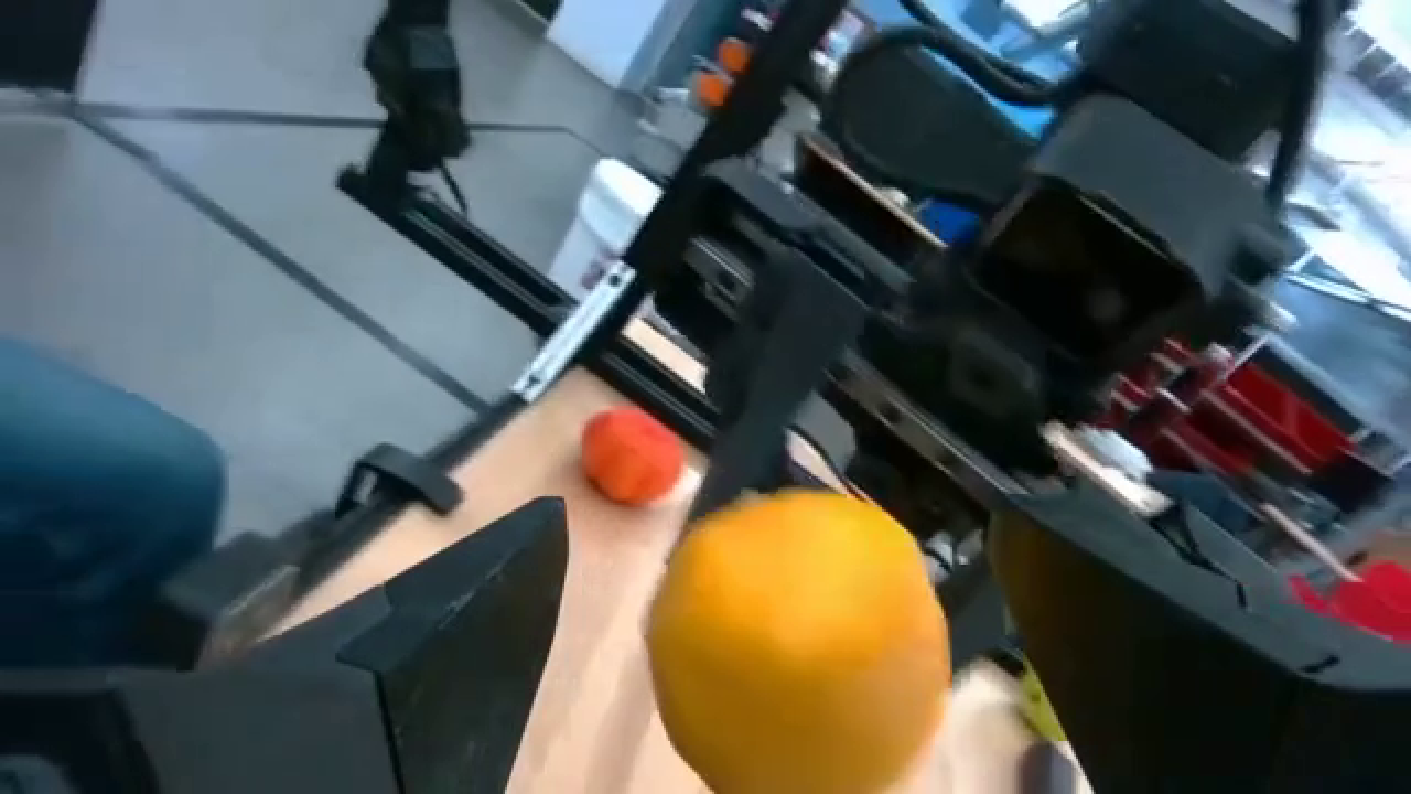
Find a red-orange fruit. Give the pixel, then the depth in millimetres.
(636, 459), 513mm
